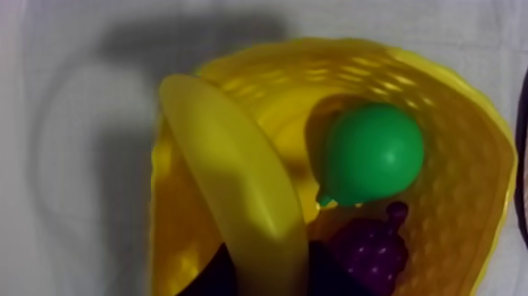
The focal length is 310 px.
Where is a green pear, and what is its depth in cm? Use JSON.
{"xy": [370, 153], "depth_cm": 18.3}
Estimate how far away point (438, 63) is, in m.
0.220
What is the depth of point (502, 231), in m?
0.245
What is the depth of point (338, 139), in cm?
19.8
